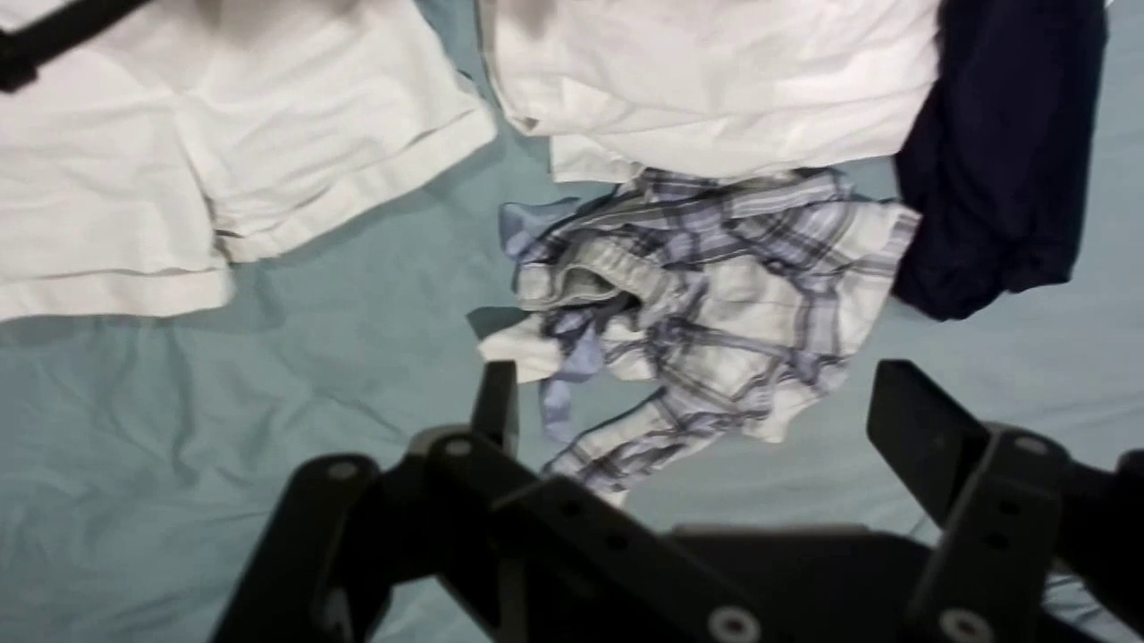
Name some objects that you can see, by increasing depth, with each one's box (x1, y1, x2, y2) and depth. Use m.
white shorts: [480, 0, 939, 182], 0.471 m
white shorts: [0, 0, 495, 321], 0.497 m
navy blue folded cloth: [894, 0, 1108, 320], 0.561 m
plaid shirt: [505, 170, 919, 492], 0.603 m

